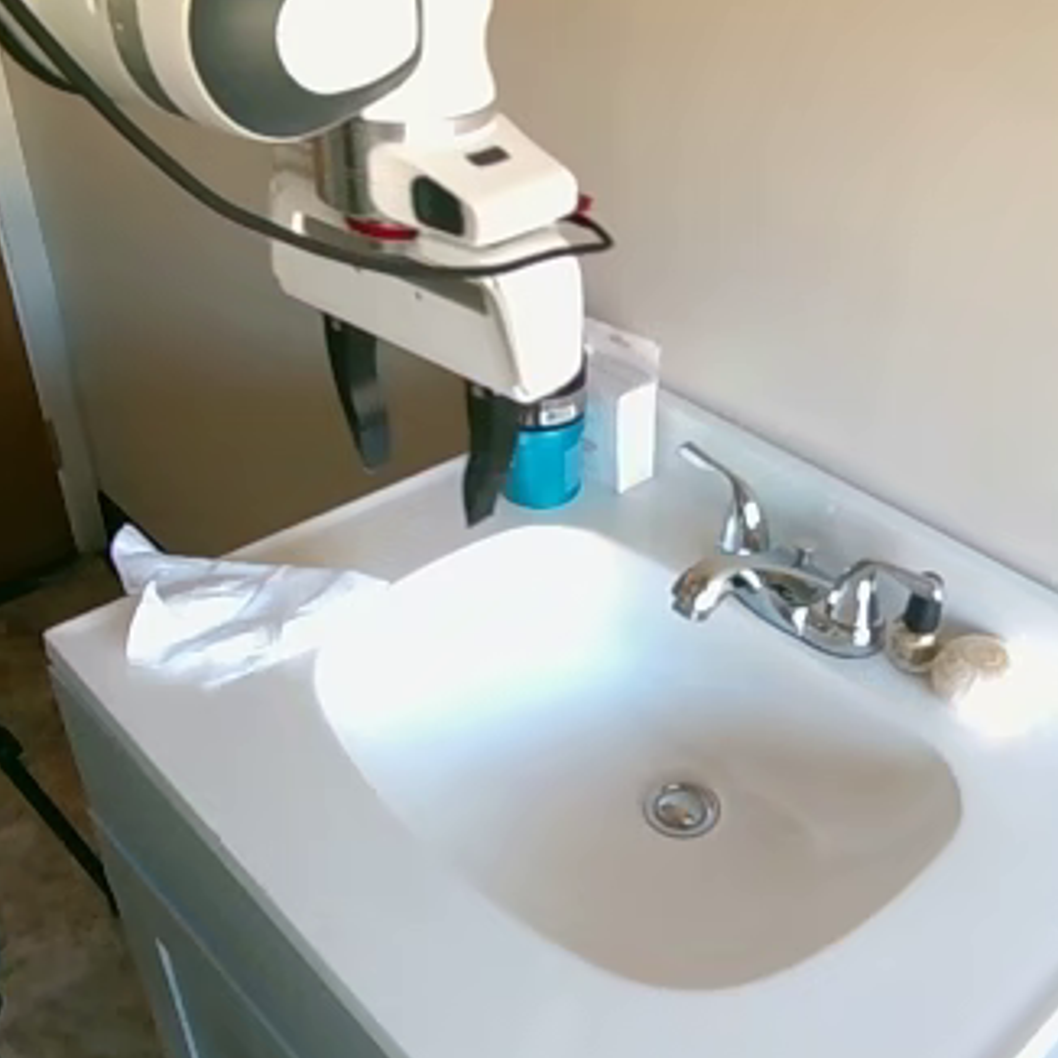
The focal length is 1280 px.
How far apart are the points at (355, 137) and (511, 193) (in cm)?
7.5
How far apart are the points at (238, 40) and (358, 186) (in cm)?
12.4
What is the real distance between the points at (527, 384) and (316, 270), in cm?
15.4
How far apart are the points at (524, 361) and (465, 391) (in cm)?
6.3
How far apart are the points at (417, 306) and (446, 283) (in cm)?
2.6
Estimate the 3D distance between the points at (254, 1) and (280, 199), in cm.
21.5
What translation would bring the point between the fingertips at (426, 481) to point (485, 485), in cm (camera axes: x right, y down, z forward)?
3.8, 0.3, -4.0
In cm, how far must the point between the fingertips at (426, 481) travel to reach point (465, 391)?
9.3
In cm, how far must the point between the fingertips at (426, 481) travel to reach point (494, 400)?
9.8
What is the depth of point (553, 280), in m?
0.599
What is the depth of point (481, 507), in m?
0.699
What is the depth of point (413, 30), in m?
0.526
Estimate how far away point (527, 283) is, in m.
0.588
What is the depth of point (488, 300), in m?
0.602
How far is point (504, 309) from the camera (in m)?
0.590
